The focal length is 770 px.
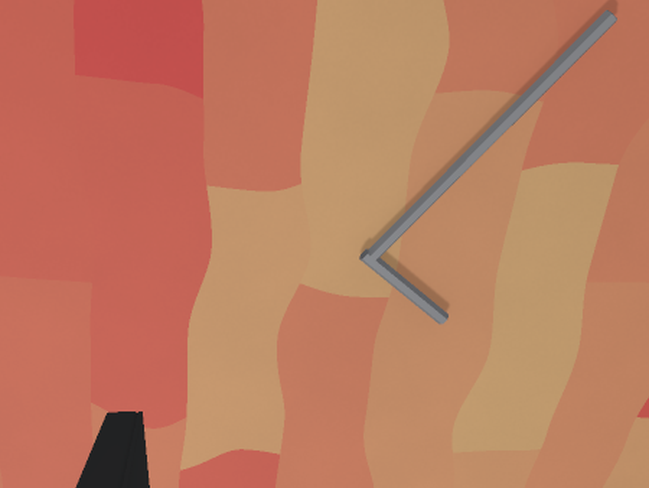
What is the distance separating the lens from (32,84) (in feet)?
0.532

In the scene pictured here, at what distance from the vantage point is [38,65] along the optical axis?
16.1 cm

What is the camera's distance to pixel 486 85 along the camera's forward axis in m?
0.171

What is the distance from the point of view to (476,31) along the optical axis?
16.6 cm

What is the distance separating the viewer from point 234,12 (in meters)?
0.160

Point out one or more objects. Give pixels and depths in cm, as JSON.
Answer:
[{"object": "hex key", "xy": [469, 159], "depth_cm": 17.4}]

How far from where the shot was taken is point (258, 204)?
6.99 inches

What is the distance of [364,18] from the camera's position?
0.535 ft
